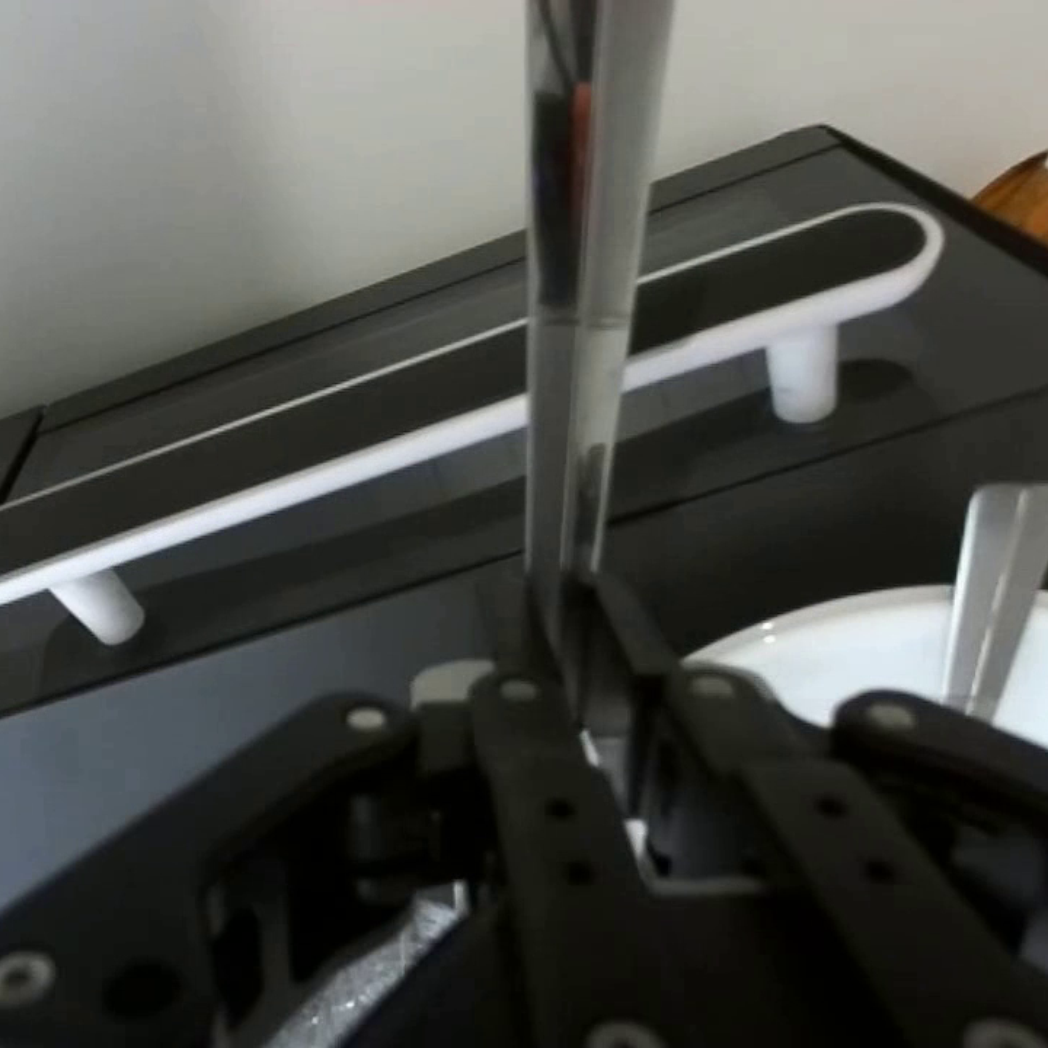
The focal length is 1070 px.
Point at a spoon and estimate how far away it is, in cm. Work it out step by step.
Position in the image: (996, 606)
Endpoints: (957, 580), (1033, 604)
Size in the image = √((1033 − 957)² + (604 − 580)²) = 80 px
Physical size ≈ 1.4 cm
Distance = focal length × physical size / size in the image = 1070 × 1.4 / 80 = 18.7 cm
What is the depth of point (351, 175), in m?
0.381
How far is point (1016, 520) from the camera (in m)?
0.184
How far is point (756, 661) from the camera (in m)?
0.202
